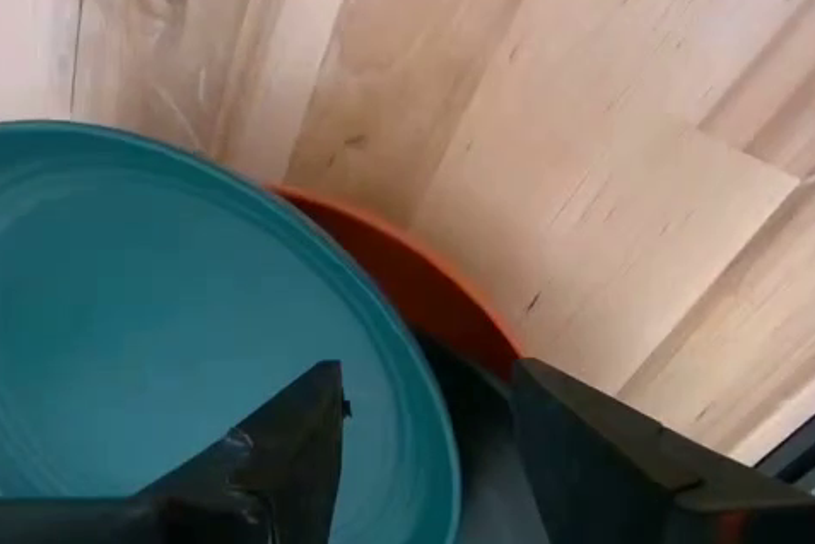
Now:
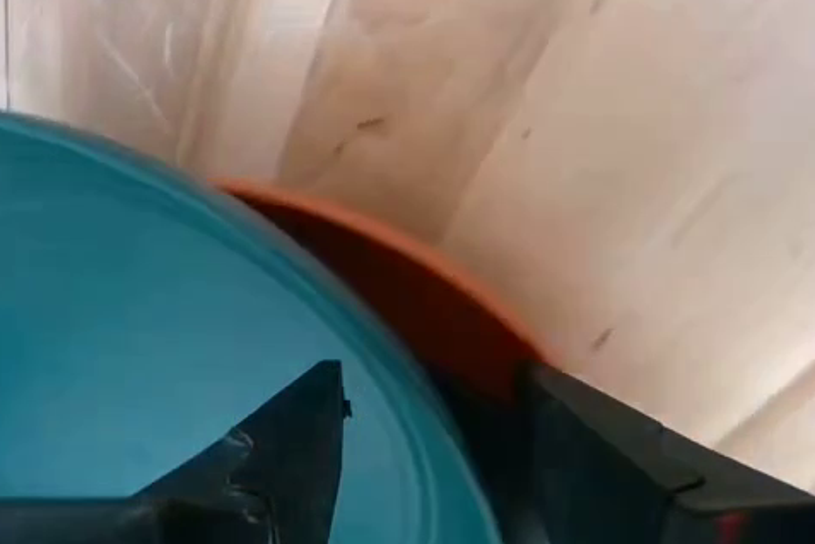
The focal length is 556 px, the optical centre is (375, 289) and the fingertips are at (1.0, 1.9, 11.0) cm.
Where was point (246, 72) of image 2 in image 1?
[261, 103]
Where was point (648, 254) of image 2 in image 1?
[561, 234]
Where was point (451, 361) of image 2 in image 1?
[430, 325]
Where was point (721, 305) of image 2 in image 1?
[617, 271]
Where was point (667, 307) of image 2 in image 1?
[578, 273]
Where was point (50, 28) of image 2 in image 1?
[110, 71]
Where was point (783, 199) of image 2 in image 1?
[649, 192]
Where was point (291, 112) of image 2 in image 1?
[295, 131]
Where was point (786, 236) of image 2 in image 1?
[655, 220]
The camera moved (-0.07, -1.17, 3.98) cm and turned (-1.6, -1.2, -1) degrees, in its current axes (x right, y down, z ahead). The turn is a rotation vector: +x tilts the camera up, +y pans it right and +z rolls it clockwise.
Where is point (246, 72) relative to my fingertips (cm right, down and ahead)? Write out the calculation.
Same point in image 1: (261, 103)
Lens distortion: small
Without the rotation = (261, 103) rotated by (1.6, 1.2, 1) degrees = (275, 84)
Parallax in x = 275 - 246 = 29 px
Pixels from centre = 275 - 375 = -100 px
Depth = (focal length × move right - pixels from centre × move ahead) / parallax = (556 × (-0.07) - (-100) × 3.98) / 29 = (-38.92 - (-398)) / 29 = 359.08 / 29 = 12.4 cm
Right of the camera = (x - centre x) × depth / focal length = (246 - 375) × 12.4 / 556 = -2.9 cm
Down from the camera = (y - centre y) × depth / focal length = (72 - 289) × 12.4 / 556 = -4.8 cm
Offset = (right, down, depth) - fingertips = (-2.9, -4.8, 12.4) - (1.0, 1.9, 11.0) = (-3.9, -6.7, 1.4) cm
Between the fingers? no
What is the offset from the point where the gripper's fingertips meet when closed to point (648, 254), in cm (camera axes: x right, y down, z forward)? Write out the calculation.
Same point in image 1: (561, 234)
Lens distortion: small
Without the rotation = (561, 234) rotated by (1.6, 1.2, 1) degrees = (576, 221)
Parallax in x = 576 - 648 = -72 px
Pixels from centre = 576 - 375 = 201 px
Depth = (focal length × move right - pixels from centre × move ahead) / parallax = (556 × (-0.07) - 201 × 3.98) / (-72) = (-38.92 - 799.98) / (-72) = -838.9 / (-72) = 11.7 cm
Right of the camera = (x - centre x) × depth / focal length = (648 - 375) × 11.7 / 556 = 5.7 cm
Down from the camera = (y - centre y) × depth / focal length = (254 - 289) × 11.7 / 556 = -0.7 cm
Offset = (right, down, depth) - fingertips = (5.7, -0.7, 11.7) - (1.0, 1.9, 11.0) = (4.7, -2.6, 0.7) cm
Between the fingers? no
